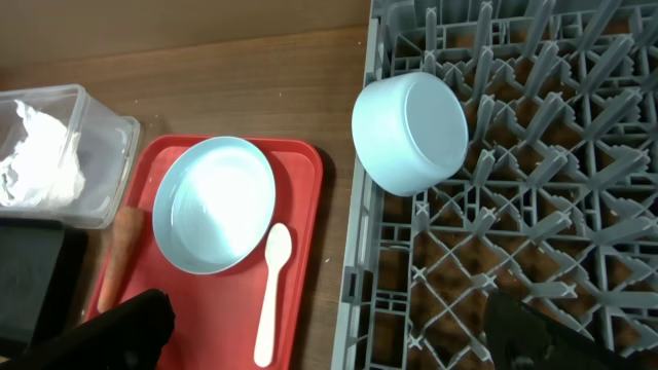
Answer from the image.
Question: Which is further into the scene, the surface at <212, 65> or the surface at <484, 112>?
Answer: surface at <212, 65>

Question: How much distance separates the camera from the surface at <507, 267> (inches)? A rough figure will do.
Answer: 13

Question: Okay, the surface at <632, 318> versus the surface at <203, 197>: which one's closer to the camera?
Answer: surface at <632, 318>

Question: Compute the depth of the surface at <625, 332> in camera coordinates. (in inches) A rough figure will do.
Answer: 11

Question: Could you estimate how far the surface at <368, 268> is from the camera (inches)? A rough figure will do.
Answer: 12

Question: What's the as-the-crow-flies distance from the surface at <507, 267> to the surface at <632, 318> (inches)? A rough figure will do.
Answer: 4

